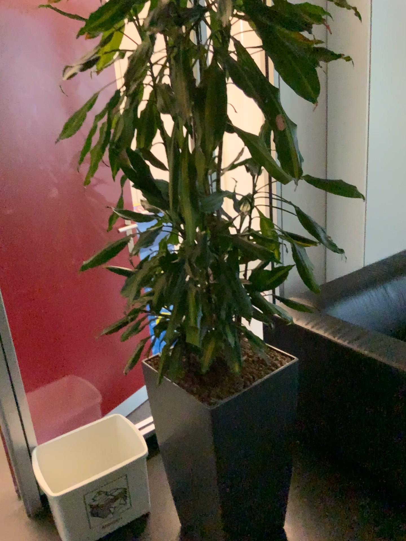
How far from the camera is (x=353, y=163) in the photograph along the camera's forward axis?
8.14ft

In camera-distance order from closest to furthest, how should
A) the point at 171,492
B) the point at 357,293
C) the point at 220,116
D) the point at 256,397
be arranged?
the point at 220,116
the point at 256,397
the point at 171,492
the point at 357,293

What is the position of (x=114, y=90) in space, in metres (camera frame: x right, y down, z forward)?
(-0.24, -0.47, 1.22)

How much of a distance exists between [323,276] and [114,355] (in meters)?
1.26

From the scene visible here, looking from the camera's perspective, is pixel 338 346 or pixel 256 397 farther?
pixel 338 346

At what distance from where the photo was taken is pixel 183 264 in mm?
1168

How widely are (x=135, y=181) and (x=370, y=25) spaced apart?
177cm

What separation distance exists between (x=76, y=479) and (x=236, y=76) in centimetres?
175

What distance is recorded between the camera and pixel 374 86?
2.38 metres

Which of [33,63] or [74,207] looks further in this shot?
[74,207]

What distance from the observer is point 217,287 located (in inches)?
46.6

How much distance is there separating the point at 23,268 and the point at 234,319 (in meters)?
1.00

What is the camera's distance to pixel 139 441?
77.5 inches

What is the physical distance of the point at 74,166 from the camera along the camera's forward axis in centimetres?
205

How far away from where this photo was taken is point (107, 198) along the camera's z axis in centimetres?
227

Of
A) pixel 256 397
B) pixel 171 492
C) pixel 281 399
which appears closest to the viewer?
pixel 256 397

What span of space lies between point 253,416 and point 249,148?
833 millimetres

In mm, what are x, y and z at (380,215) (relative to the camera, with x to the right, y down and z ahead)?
(1011, -278, 2561)

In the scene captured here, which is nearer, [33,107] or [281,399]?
[281,399]

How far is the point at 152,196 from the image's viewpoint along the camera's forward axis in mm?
1280

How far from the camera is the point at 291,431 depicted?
1639 millimetres

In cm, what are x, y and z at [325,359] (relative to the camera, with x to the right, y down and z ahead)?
(52, 40, 190)

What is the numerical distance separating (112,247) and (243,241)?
0.37 metres
